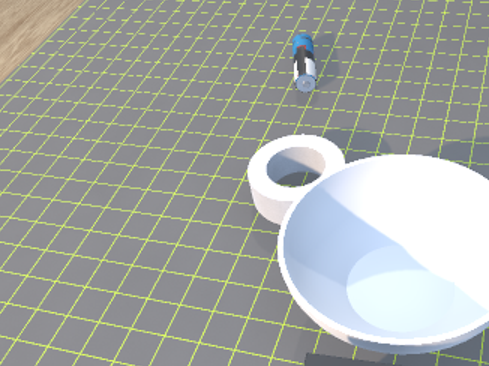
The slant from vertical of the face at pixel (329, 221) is 38°.
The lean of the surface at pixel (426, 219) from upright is 47°.
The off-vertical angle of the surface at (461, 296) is 54°.
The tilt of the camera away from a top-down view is 47°.
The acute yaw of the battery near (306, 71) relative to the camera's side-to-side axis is 89°.
